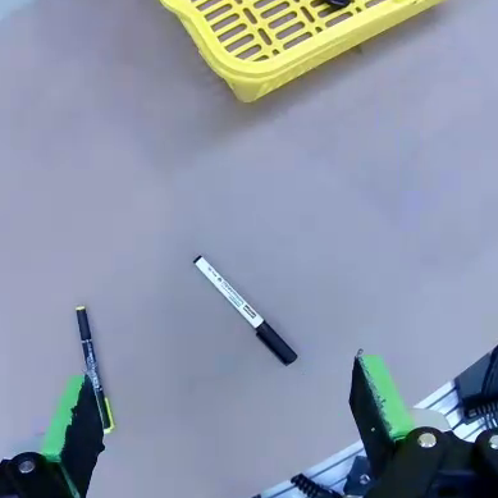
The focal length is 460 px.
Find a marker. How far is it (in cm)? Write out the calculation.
Pixel: (266, 334)
Edge pixels: (196, 258), (292, 362)
Apparent span = √((292 - 196)² + (362 - 258)²) = 142 px
Real span ≈ 13.6 cm
Distance from the camera = focal length × real span / apparent span = 460 × 13.6 / 142 = 44.1 cm
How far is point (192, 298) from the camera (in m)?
0.44
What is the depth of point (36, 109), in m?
0.45
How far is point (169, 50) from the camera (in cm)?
44.5
